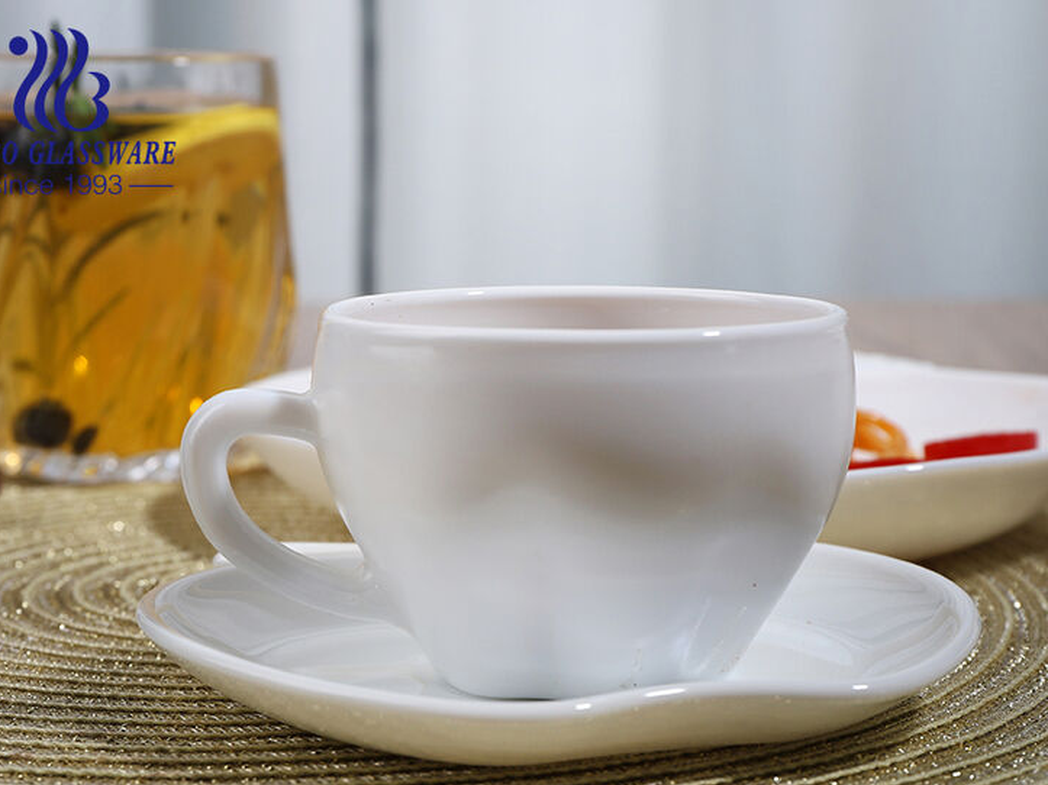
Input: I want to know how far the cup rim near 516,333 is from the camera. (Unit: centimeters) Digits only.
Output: 36.6
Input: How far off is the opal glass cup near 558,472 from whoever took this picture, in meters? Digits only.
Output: 0.369
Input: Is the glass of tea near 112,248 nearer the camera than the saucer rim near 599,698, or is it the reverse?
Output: saucer rim
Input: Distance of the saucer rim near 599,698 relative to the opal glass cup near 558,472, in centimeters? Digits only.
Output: 3.9
